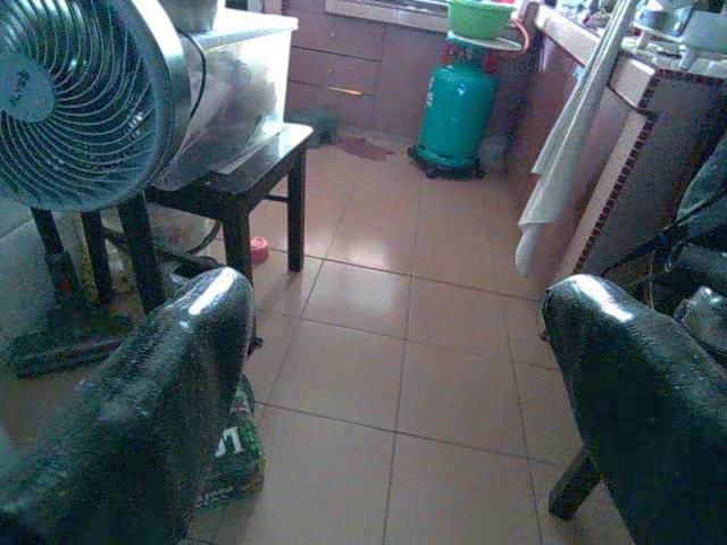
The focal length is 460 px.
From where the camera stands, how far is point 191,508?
7.5 centimetres

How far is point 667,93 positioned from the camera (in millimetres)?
843

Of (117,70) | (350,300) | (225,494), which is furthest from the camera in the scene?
(350,300)

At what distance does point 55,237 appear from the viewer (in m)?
0.85

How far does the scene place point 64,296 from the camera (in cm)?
90.0

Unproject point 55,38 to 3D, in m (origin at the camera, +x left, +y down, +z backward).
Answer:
(0.274, -0.200, -0.397)

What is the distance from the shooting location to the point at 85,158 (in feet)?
1.44

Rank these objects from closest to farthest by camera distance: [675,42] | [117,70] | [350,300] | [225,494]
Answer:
[117,70] → [225,494] → [675,42] → [350,300]

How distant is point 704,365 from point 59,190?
1.756ft

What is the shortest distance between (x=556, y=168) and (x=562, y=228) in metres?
0.15

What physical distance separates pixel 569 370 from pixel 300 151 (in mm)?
968

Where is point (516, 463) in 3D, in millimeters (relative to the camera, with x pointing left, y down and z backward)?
(-276, 367, -850)

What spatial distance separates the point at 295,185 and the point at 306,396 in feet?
1.58

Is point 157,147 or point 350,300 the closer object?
point 157,147

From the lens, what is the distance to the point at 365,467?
0.82 metres

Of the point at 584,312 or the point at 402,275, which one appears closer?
the point at 584,312

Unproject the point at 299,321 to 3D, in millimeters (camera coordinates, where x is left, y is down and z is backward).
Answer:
(159, 128, -1067)

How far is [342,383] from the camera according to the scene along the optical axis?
0.95 meters

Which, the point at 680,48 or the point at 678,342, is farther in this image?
the point at 680,48

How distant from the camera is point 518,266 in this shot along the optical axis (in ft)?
4.00

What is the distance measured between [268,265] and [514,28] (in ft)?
4.02

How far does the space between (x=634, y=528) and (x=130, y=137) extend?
1.573ft

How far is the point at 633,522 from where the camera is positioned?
2.88 inches
